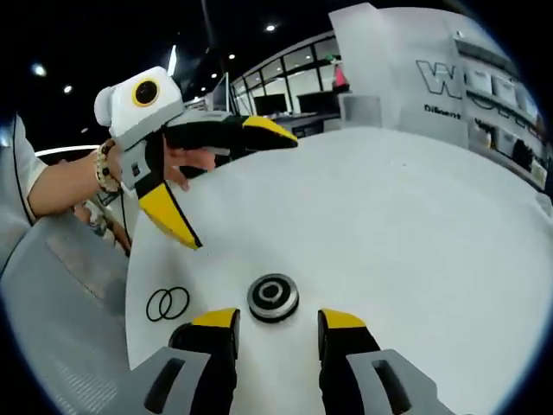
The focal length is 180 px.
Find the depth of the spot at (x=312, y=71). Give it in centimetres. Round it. 266
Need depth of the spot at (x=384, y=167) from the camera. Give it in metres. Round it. 0.35
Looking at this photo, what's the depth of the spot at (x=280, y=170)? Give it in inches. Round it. 17
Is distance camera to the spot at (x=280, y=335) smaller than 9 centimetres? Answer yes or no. No.
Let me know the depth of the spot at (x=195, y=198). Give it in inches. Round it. 15
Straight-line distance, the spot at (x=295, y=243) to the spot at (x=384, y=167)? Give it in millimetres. 298
